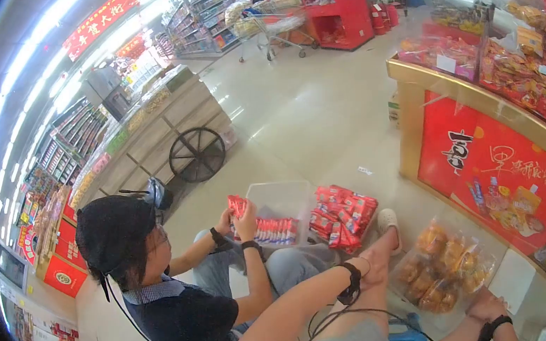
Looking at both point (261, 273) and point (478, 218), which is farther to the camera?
point (478, 218)

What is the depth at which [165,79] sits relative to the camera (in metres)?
1.436

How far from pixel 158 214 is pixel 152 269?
4.641 ft

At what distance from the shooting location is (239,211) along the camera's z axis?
2.446 feet

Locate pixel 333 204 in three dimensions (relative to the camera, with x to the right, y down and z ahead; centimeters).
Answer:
(29.4, 16.9, 100.9)

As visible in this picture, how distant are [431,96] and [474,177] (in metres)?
0.411

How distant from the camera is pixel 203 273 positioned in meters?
0.740

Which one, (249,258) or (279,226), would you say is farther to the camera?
(279,226)

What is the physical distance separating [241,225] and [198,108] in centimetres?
113.3

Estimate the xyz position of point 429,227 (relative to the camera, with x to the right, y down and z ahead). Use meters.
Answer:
(0.481, 0.183, 0.524)

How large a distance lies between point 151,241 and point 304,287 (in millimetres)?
319

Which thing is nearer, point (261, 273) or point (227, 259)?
point (261, 273)

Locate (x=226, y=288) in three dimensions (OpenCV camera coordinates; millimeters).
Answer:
(-204, 487, 785)

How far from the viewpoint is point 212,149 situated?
172.9 cm

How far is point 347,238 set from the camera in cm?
88.4

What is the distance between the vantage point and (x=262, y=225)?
983 mm

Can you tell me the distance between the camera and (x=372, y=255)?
54.0 cm

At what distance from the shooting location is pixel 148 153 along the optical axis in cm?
143.5

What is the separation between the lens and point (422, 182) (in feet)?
3.116

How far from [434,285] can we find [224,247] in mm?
775

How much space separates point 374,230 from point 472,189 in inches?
21.22
